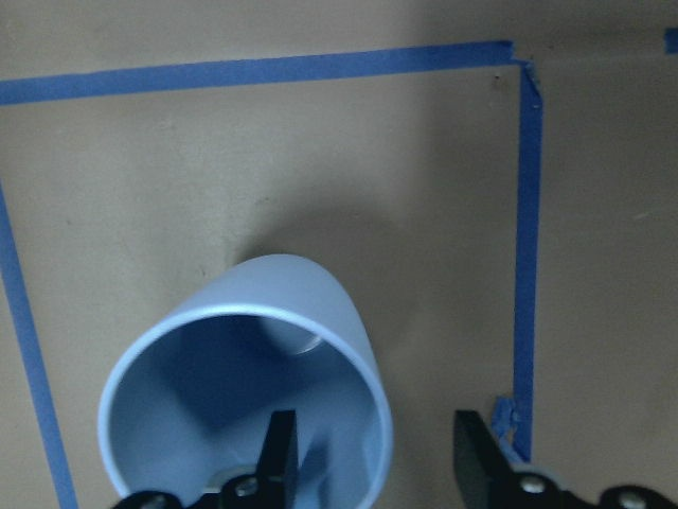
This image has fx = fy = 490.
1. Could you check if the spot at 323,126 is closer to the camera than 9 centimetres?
No.
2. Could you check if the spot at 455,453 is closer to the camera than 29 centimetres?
Yes.
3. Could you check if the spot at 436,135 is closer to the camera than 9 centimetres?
No.
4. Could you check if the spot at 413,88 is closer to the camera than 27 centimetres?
Yes.
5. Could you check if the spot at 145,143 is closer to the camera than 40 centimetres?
Yes.
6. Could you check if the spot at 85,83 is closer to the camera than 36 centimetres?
Yes.
